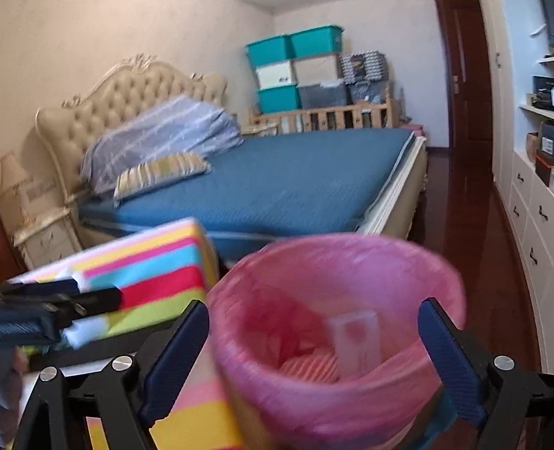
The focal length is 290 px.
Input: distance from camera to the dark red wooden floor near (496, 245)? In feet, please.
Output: 4.7
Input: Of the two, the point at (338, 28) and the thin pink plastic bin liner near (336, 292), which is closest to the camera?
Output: thin pink plastic bin liner near (336, 292)
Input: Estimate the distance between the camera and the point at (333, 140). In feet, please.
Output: 5.8
